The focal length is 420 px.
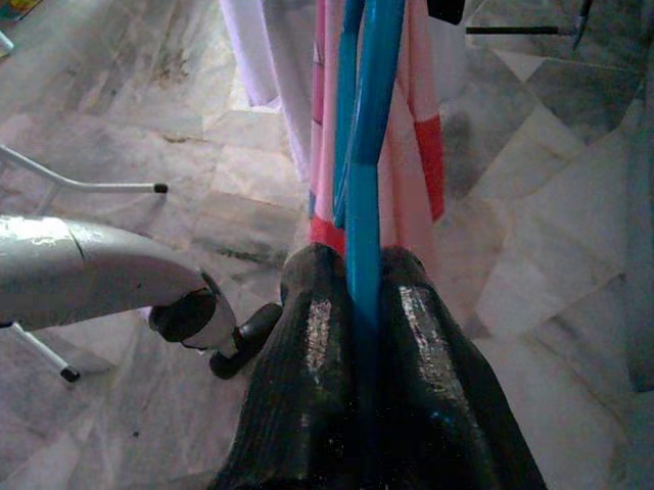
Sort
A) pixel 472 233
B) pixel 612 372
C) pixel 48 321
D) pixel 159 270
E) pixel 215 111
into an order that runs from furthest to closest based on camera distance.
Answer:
pixel 215 111
pixel 472 233
pixel 612 372
pixel 159 270
pixel 48 321

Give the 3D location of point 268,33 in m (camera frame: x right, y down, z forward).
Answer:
(-0.089, -0.312, 0.611)

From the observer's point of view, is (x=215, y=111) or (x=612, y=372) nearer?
(x=612, y=372)

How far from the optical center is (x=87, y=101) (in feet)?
4.28

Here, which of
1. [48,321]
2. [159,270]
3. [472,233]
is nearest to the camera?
[48,321]

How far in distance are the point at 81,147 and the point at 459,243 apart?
3.644 feet

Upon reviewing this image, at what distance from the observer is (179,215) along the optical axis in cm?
102.3

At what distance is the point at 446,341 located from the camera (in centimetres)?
6.3

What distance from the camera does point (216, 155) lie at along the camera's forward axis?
1086mm

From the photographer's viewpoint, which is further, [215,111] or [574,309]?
[215,111]

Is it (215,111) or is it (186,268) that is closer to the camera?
(186,268)

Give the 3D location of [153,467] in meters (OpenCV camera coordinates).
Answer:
(-0.326, 0.423, 0.769)

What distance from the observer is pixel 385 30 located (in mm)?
77

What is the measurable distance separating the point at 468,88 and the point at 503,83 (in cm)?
7.9

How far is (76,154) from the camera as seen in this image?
1213mm

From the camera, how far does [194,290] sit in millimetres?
479

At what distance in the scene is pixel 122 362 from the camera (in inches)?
34.60

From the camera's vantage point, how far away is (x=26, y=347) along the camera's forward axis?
95.3 centimetres

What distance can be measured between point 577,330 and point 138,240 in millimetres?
719

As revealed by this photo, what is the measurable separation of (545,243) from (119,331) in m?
0.92

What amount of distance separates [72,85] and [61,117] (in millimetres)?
141

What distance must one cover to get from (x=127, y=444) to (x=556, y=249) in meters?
0.92

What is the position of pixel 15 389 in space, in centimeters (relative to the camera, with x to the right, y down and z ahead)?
(-69.3, 32.8, 91.2)
